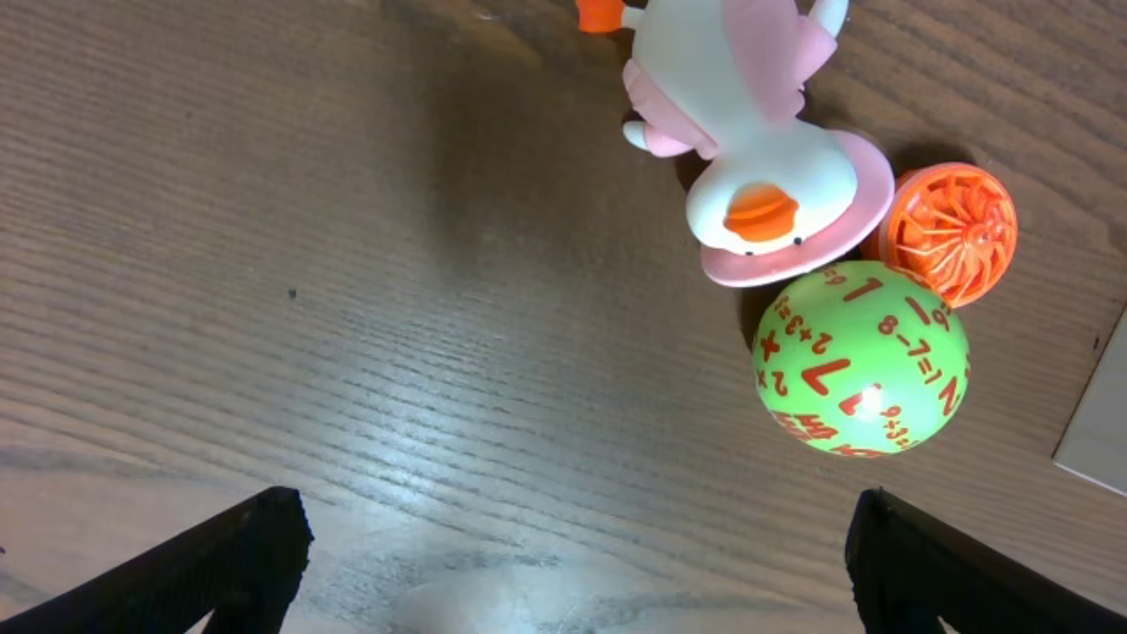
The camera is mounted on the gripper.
* **the green numbered ball - width (m):** 0.062
